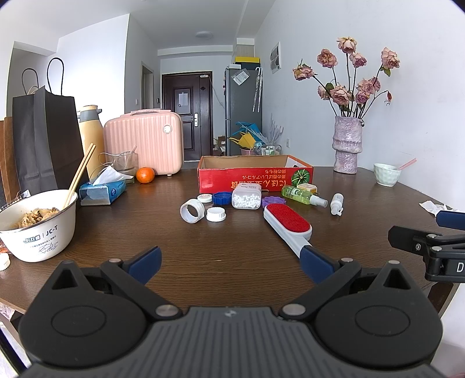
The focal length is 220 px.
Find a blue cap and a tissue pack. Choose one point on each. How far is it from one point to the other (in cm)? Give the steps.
Blue cap: at (221, 198), depth ≈ 50.3 cm
Tissue pack: at (102, 193), depth ≈ 50.3 cm
Offset across the image ≈ 31.9 cm
Depth offset = 50.3 − 50.3 = 0.0 cm
Straight-line distance = √(offset across the image² + depth offset²) = √(31.9² + 0.0²) = 31.9 cm
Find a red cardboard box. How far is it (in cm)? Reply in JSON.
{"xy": [220, 174], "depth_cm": 57.3}
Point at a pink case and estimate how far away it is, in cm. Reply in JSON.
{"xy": [155, 130], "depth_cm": 71.7}
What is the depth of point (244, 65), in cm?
300.9
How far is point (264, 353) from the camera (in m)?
0.041
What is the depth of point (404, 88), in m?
0.604
